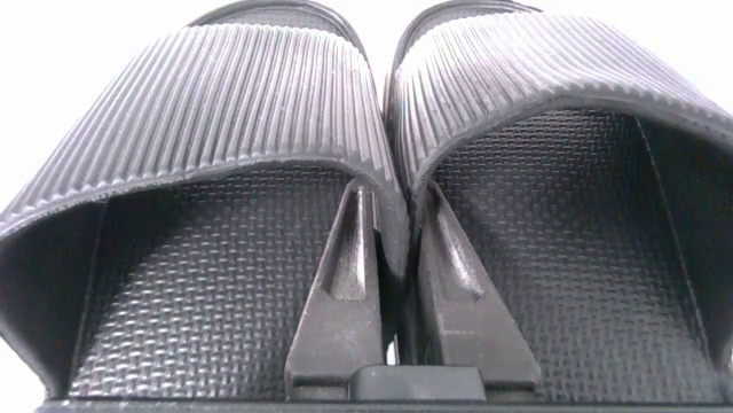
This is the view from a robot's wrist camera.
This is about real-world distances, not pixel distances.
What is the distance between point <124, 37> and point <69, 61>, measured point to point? 72 mm
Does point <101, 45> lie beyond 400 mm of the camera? no
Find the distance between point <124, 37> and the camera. 286 mm
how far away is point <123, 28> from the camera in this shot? 279 mm
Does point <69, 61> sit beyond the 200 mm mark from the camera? yes
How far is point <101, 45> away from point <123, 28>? 33 mm
